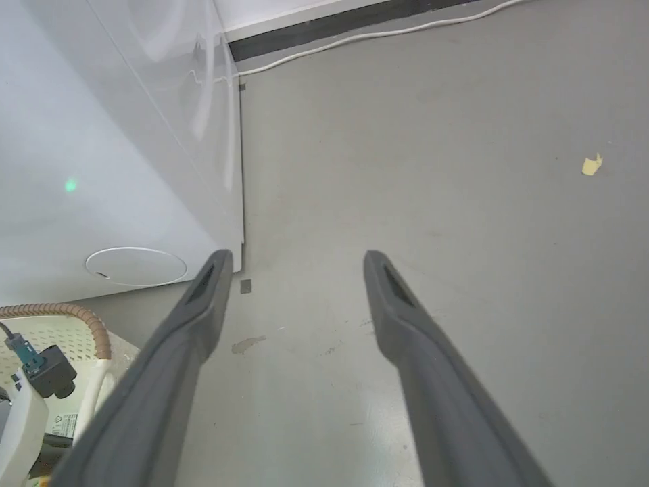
Estimate the depth separation of the surface at (408, 82) relative to the surface at (192, 104). I need it in millimeters. Answer: 259 mm
Could you estimate how far the surface at (113, 336) is from the camera (millimeters)? Answer: 300 mm
For my depth test, please say which of the surface at (297, 398) and the surface at (437, 362) is the farther object. Answer: the surface at (297, 398)
What's the spatial distance between the surface at (113, 336) and the surface at (467, 465) (millimeters)? Answer: 339 mm
What's the range from the camera to the surface at (606, 347) (millimeters)? Answer: 382 mm
At what distance from the camera does the surface at (467, 465) appear (millimeters)? Answer: 56 mm
